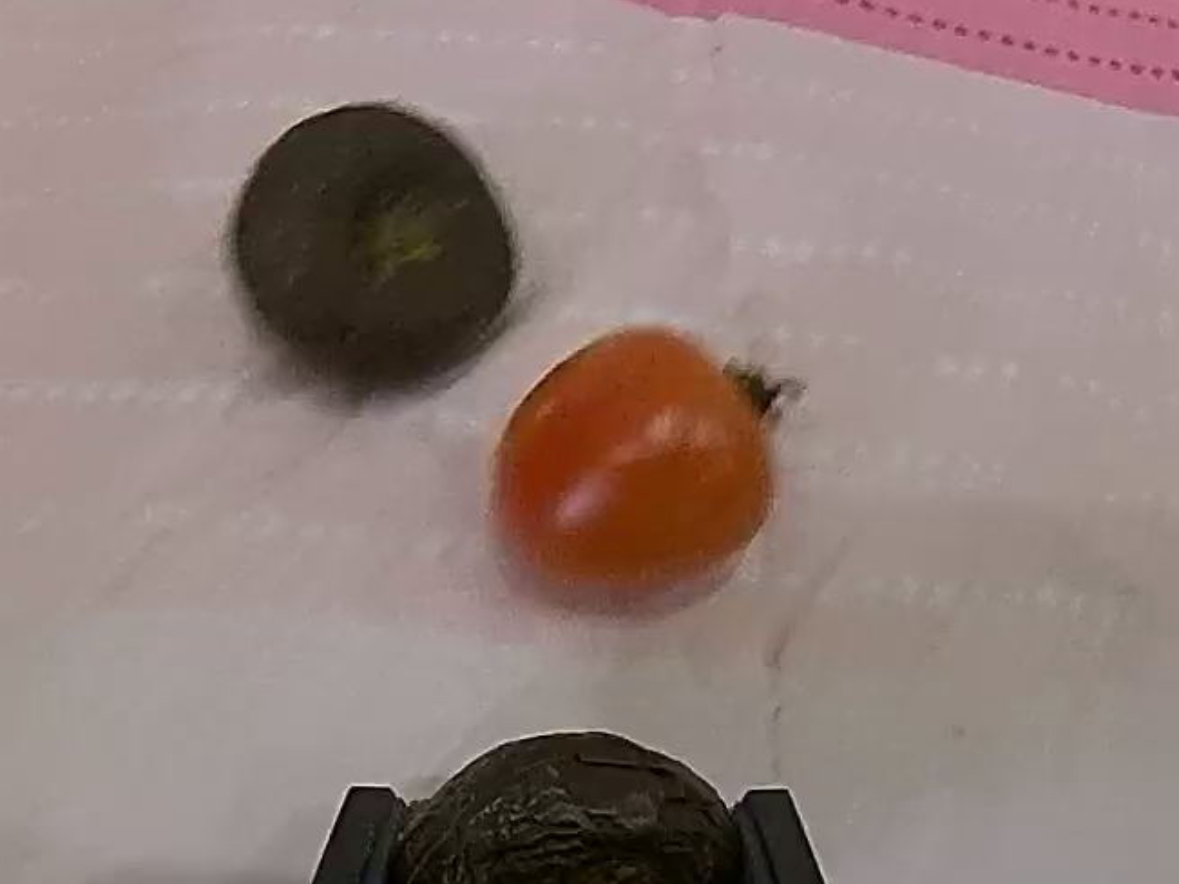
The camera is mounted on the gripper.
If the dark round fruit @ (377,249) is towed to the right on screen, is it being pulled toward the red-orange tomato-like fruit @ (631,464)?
Yes.
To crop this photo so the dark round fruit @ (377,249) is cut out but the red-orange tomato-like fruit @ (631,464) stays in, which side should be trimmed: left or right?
Left.
